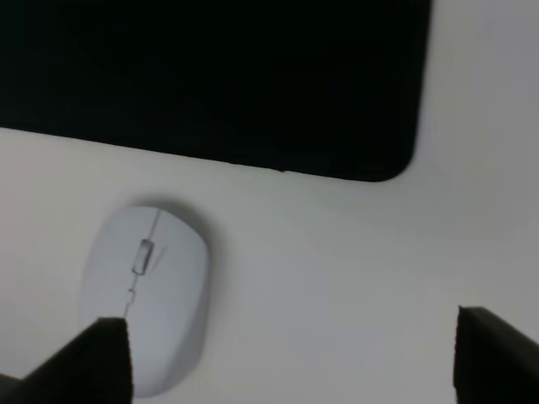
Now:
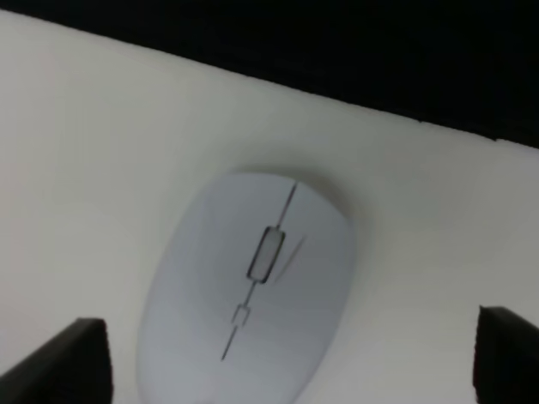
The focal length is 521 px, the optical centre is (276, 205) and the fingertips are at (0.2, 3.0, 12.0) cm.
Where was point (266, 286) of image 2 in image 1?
[144, 277]
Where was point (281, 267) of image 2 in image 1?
[152, 264]
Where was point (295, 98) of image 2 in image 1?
[160, 159]
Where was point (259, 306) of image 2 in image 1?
[142, 290]
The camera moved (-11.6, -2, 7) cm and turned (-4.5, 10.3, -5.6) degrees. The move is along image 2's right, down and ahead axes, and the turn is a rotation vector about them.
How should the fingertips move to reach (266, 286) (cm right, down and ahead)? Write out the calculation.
Match in image 1: (144, 277)
Lens distortion: small
Without the rotation = (144, 277) rotated by (4.5, -10.3, 5.6) degrees = (35, 220)
Disparity in x = 35 - 266 = -231 px
Pixels from centre = 35 - 276 = -241 px
Depth = (focal length × move right - pixels from centre × move ahead) / disparity = (521 × (-11.6) - (-241) × 7) / (-231) = (-6043.6 - (-1687)) / (-231) = -4356.6 / (-231) = 18.9 cm
Right of the camera = (x - centre x) × depth / focal length = (266 - 276) × 18.9 / 521 = -0.4 cm
Down from the camera = (y - centre y) × depth / focal length = (286 - 205) × 18.9 / 521 = 2.9 cm
From the fingertips = (right, down, depth) - fingertips = (-0.4, 2.9, 18.9) - (0.2, 3.0, 12.0) = (-0.6, -0.1, 6.9) cm
If I closed now, would that point be between the fingertips? no
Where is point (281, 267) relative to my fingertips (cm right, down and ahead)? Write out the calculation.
Match in image 1: (152, 264)
Lens distortion: small
Without the rotation = (152, 264) rotated by (4.5, -10.3, 5.6) degrees = (45, 207)
Disparity in x = 45 - 281 = -236 px
Pixels from centre = 45 - 276 = -231 px
Depth = (focal length × move right - pixels from centre × move ahead) / disparity = (521 × (-11.6) - (-231) × 7) / (-236) = (-6043.6 - (-1617)) / (-236) = -4426.6 / (-236) = 18.8 cm
Right of the camera = (x - centre x) × depth / focal length = (281 - 276) × 18.8 / 521 = 0.2 cm
Down from the camera = (y - centre y) × depth / focal length = (267 - 205) × 18.8 / 521 = 2.2 cm
From the fingertips = (right, down, depth) - fingertips = (0.2, 2.2, 18.8) - (0.2, 3.0, 12.0) = (0.0, -0.8, 6.8) cm
If I closed now, would that point be between the fingertips? no
